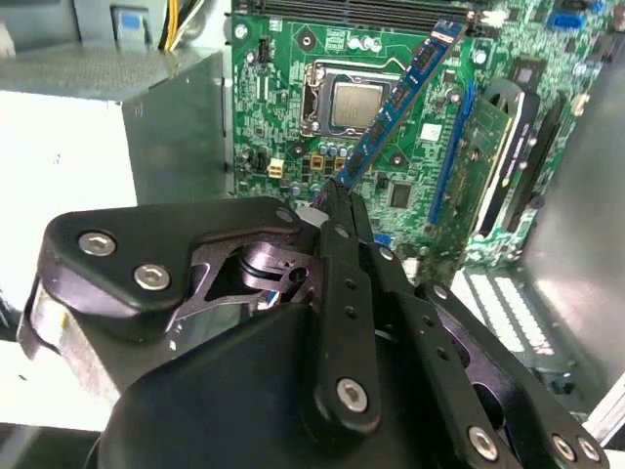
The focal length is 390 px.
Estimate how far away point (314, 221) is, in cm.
13.7
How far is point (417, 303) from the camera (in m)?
0.103
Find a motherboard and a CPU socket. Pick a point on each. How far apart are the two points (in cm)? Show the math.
Motherboard: at (454, 188), depth ~ 27.0 cm
CPU socket: at (344, 97), depth ~ 26.5 cm
Offset across the image ~ 9.9 cm
Depth offset = 27.0 - 26.5 = 0.5 cm
Total distance = sqrt(offset across the image**2 + depth offset**2) = sqrt(9.9**2 + 0.5**2) = 9.9 cm
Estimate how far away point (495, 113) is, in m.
0.219
